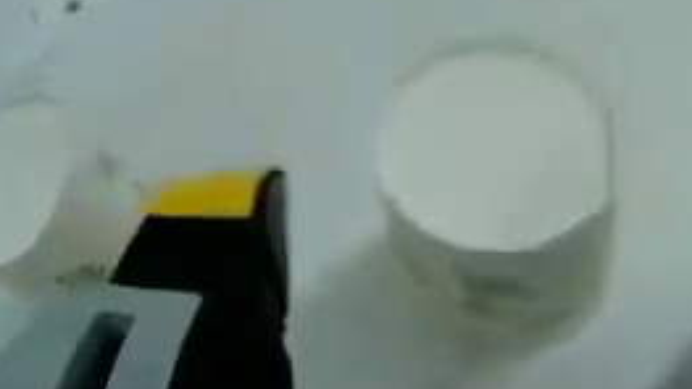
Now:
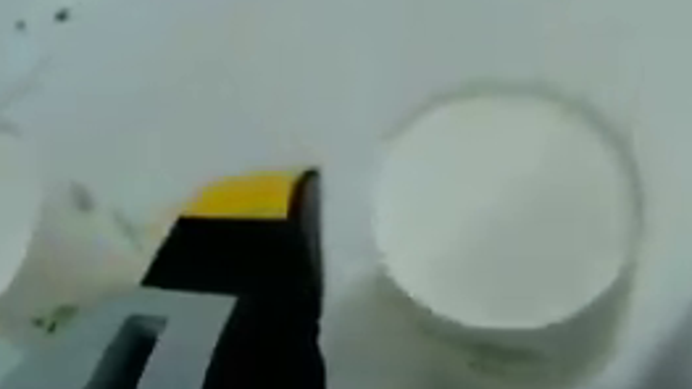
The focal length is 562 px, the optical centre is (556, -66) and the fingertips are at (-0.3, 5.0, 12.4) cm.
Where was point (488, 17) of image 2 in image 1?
[480, 4]
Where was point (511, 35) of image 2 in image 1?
[502, 21]
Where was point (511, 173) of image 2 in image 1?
[511, 124]
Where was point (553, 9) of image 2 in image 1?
out of view
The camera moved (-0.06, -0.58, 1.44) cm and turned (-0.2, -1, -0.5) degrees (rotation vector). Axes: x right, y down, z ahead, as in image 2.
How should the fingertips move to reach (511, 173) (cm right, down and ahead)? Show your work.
In image 1: (511, 124)
Lens distortion: too large to triangulate
Estimated depth ≈ 10.0 cm
Right of the camera ≈ -0.9 cm
Down from the camera ≈ 4.5 cm
From the fingertips = (right, down, depth) − fingertips = (-0.9, 4.5, 10.0) − (-0.3, 5.0, 12.4) = (-0.6, -0.5, -2.4) cm
Between the fingers? yes
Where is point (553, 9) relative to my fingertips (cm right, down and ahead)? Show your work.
In image 1: out of view, so can't triangulate
Estimated depth ≈ 24.1 cm
Right of the camera = (x − centre x) × depth / focal length = (553 − 556) × 24.1 / 562 = -0.1 cm
Down from the camera = (y − centre y) × depth / focal length = (9 − (-66)) × 24.1 / 562 = 3.2 cm
From the fingertips = (right, down, depth) − fingertips = (-0.1, 3.2, 24.1) − (-0.3, 5.0, 12.4) = (0.2, -1.8, 11.7) cm
Between the fingers? no
